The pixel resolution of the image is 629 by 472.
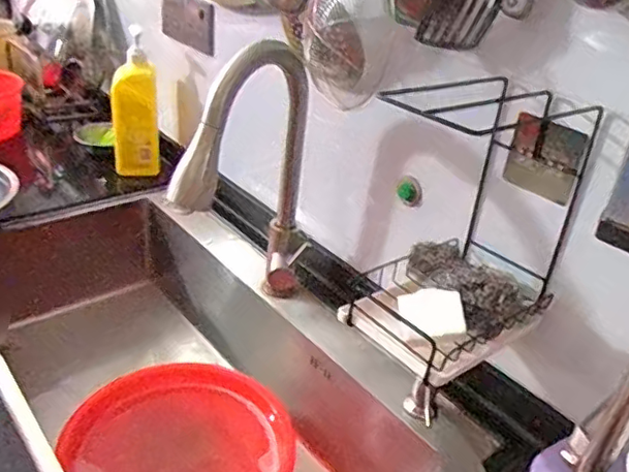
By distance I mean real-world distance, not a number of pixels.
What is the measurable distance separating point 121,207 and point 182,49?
326 millimetres

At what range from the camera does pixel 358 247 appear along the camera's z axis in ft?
2.91

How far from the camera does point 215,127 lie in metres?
0.66

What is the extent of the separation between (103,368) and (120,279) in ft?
0.61

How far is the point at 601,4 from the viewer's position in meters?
0.50

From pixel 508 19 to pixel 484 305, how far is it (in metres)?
0.29

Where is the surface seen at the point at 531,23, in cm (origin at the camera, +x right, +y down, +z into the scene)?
(21.3, -20.9, 59.3)

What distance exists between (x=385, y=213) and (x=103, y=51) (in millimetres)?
917

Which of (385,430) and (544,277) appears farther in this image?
(385,430)

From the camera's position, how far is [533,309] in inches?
26.40

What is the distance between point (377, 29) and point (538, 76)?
0.724 ft

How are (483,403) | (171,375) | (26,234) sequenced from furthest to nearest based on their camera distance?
(26,234), (171,375), (483,403)

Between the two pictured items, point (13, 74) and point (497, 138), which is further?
point (13, 74)

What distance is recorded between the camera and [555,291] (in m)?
0.66

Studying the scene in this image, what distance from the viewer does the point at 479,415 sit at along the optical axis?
73.0cm

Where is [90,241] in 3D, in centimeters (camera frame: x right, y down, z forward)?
(-41.5, 1.0, 111.3)

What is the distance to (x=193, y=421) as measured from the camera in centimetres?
89.1

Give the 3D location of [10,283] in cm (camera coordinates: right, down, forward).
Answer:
(-53.9, 8.4, 106.5)

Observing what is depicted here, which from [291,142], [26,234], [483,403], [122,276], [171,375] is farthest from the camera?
[122,276]

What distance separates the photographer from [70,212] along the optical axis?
3.492 feet

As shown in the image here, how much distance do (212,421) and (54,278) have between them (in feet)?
1.45

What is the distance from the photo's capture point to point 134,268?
118.9cm

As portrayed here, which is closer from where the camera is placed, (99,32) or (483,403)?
(483,403)
